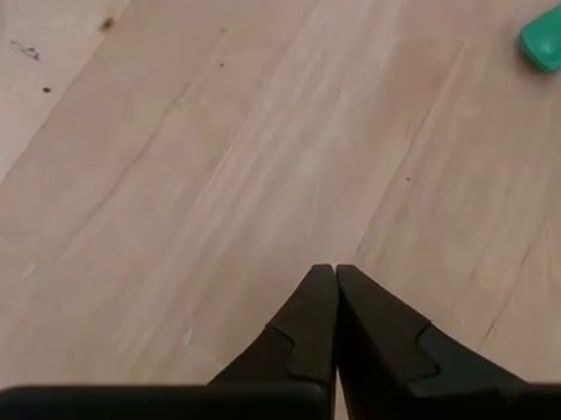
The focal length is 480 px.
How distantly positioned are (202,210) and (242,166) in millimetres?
17

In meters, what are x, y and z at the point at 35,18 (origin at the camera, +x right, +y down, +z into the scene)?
(-0.071, -0.056, 0.137)

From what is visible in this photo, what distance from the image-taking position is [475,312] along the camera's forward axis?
0.138 metres

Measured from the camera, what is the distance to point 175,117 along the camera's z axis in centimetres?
13.7

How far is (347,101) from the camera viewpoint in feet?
0.473

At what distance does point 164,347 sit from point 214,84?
7.6 cm

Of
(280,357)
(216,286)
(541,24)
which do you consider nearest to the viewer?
(280,357)

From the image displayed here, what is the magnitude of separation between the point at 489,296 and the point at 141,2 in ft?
0.446

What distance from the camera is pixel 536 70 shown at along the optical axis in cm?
15.4

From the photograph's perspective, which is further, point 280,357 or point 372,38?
point 372,38

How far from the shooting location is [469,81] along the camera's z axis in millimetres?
150

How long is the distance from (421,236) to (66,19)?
12.2 centimetres

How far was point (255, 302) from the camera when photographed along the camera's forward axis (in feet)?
0.430

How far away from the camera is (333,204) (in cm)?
13.8

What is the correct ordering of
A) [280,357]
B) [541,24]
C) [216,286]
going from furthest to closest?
[541,24] > [216,286] > [280,357]

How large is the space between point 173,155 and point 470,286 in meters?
0.095

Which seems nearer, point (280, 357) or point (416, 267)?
point (280, 357)

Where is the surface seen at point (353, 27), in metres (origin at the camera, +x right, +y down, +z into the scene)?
(0.023, -0.058, 0.149)

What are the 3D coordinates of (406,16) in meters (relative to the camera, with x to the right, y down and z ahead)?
(0.041, -0.062, 0.152)

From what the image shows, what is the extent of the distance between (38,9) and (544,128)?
0.522 ft

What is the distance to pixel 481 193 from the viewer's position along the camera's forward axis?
0.144 meters

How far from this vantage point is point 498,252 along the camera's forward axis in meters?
0.142

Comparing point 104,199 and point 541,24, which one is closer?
point 104,199
